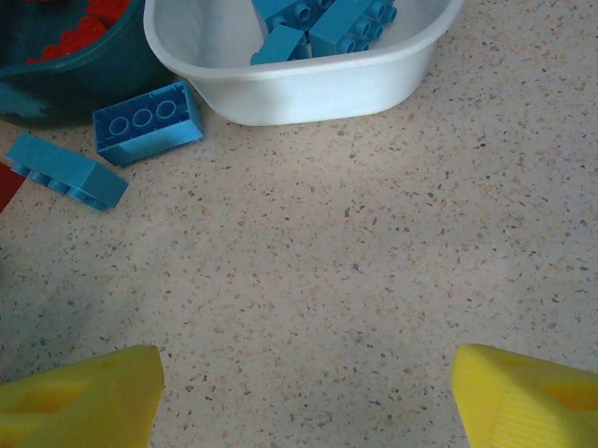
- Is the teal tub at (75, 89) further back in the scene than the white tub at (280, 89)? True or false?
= True
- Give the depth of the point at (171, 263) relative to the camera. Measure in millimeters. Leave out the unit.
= 218
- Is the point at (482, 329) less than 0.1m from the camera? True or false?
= False
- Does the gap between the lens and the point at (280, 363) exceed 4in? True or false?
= True
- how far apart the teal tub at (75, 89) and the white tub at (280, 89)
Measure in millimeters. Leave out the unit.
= 126
